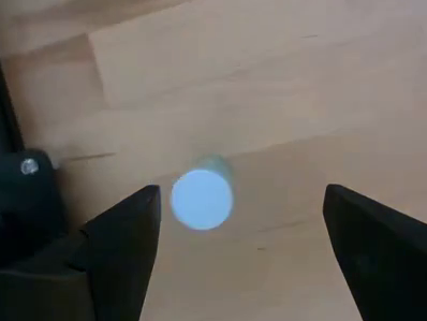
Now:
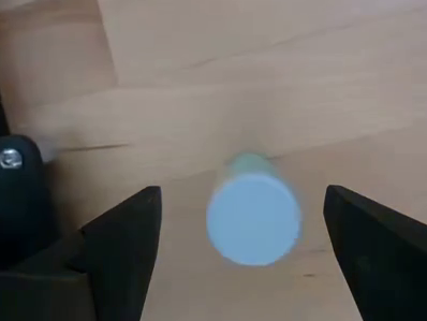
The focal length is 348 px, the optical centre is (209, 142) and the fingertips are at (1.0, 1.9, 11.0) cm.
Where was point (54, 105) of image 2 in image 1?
[59, 125]
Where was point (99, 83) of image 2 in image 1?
[93, 107]
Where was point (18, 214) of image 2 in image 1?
[36, 208]
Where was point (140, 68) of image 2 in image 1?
[125, 95]
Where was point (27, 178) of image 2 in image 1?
[42, 181]
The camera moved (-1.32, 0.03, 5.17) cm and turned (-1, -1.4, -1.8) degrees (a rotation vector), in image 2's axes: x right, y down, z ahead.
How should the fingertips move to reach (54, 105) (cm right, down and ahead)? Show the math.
Same point in image 1: (59, 125)
Lens distortion: small
Corrected for the turn = (59, 125) rotated by (1, 1.4, 1.8) degrees = (70, 115)
Shift in x = 70 - 54 = 16 px
Pixels from centre = 70 - 209 = -139 px
Depth = (focal length * move right - pixels from centre * move ahead) / shift = (348 * (-1.32) - (-139) * 5.17) / 16 = (-459.36 - (-718.63)) / 16 = 259.27 / 16 = 16.2 cm
Right of the camera = (x - centre x) * depth / focal length = (54 - 209) * 16.2 / 348 = -7.2 cm
Down from the camera = (y - centre y) * depth / focal length = (105 - 142) * 16.2 / 348 = -1.7 cm
Offset = (right, down, depth) - fingertips = (-7.2, -1.7, 16.2) - (1.0, 1.9, 11.0) = (-8.2, -3.6, 5.2) cm
Between the fingers? no
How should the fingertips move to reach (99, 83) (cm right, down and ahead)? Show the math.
Same point in image 1: (93, 107)
Lens distortion: small
Corrected for the turn = (93, 107) rotated by (1, 1.4, 1.8) degrees = (103, 98)
Shift in y = 98 - 83 = 15 px
Pixels from centre = 98 - 142 = -44 px
Depth = (focal length * move down - pixels from centre * move ahead) / shift = (348 * 0.03 - (-44) * 5.17) / 15 = (10.44 - (-227.48)) / 15 = 237.92 / 15 = 15.9 cm
Right of the camera = (x - centre x) * depth / focal length = (99 - 209) * 15.9 / 348 = -5.0 cm
Down from the camera = (y - centre y) * depth / focal length = (83 - 142) * 15.9 / 348 = -2.7 cm
Offset = (right, down, depth) - fingertips = (-5.0, -2.7, 15.9) - (1.0, 1.9, 11.0) = (-6.0, -4.6, 4.9) cm
Between the fingers? no
